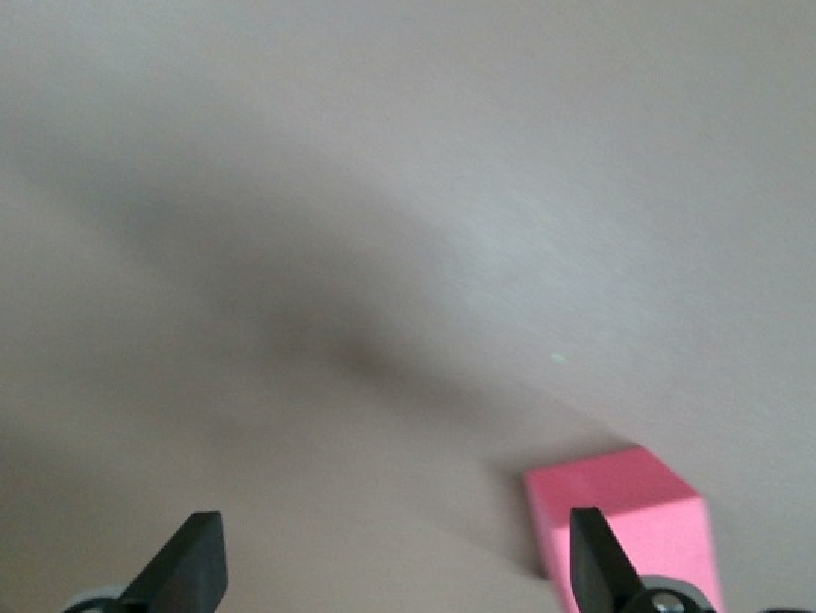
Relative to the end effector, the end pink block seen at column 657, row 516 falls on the right.
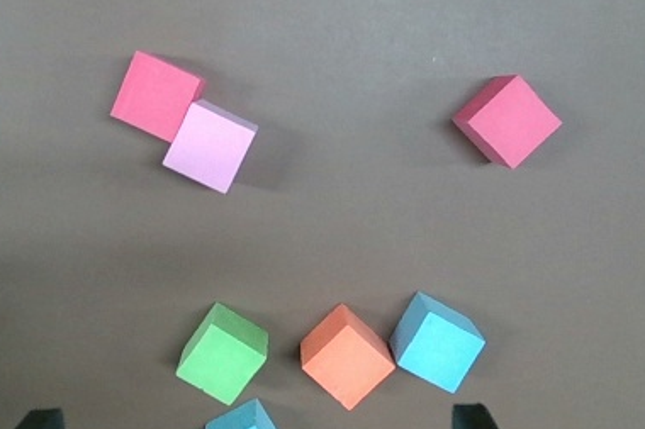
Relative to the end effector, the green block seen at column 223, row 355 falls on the left.
